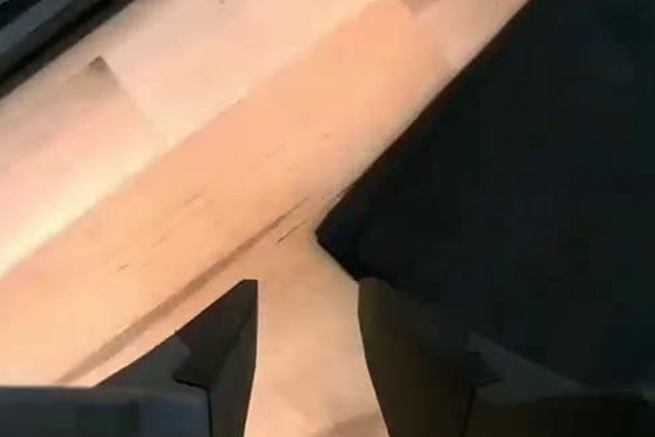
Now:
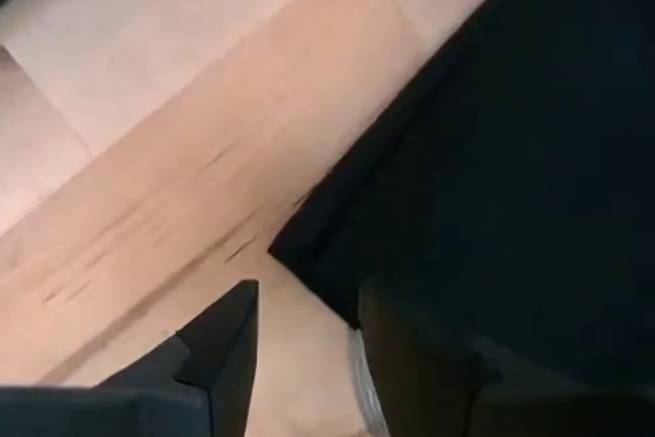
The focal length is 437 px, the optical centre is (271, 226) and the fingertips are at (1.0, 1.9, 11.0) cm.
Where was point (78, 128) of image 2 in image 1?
[157, 125]
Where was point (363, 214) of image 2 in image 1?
[397, 205]
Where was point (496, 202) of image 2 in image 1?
[513, 199]
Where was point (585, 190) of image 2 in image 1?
[592, 191]
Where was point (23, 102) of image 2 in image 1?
[112, 102]
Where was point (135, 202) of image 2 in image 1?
[199, 188]
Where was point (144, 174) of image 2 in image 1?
[209, 166]
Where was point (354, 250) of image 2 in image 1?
[389, 236]
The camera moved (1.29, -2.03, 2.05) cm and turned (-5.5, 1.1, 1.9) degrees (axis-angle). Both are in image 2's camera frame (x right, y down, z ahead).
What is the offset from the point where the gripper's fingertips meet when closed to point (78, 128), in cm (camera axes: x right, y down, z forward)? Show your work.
In image 1: (157, 125)
Lens distortion: small
With the camera's turn undone = (157, 125) rotated by (5.5, -1.1, -1.9) degrees = (141, 83)
Shift in x = 141 - 78 = 63 px
Pixels from centre = 141 - 271 = -130 px
Depth = (focal length * move right - pixels from centre * move ahead) / shift = (437 * 1.29 - (-130) * 2.05) / 63 = (563.73 - (-266.5)) / 63 = 830.23 / 63 = 13.2 cm
Right of the camera = (x - centre x) * depth / focal length = (78 - 271) * 13.2 / 437 = -5.8 cm
Down from the camera = (y - centre y) * depth / focal length = (128 - 226) * 13.2 / 437 = -3.0 cm
Offset = (right, down, depth) - fingertips = (-5.8, -3.0, 13.2) - (1.0, 1.9, 11.0) = (-6.8, -4.9, 2.2) cm
If I closed now, would that point be between the fingertips? no
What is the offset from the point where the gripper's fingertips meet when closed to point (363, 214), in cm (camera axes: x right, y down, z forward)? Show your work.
In image 1: (397, 205)
Lens distortion: small
With the camera's turn undone = (397, 205) rotated by (5.5, -1.1, -1.9) degrees = (388, 159)
Shift in y = 159 - 214 = -55 px
Pixels from centre = 159 - 226 = -67 px
Depth = (focal length * move down - pixels from centre * move ahead) / shift = (437 * (-2.03) - (-67) * 2.05) / (-55) = (-887.11 - (-137.35)) / (-55) = -749.76 / (-55) = 13.6 cm
Right of the camera = (x - centre x) * depth / focal length = (363 - 271) * 13.6 / 437 = 2.9 cm
Down from the camera = (y - centre y) * depth / focal length = (214 - 226) * 13.6 / 437 = -0.4 cm
Offset = (right, down, depth) - fingertips = (2.9, -0.4, 13.6) - (1.0, 1.9, 11.0) = (1.9, -2.3, 2.6) cm
If I closed now, would that point be between the fingertips? no
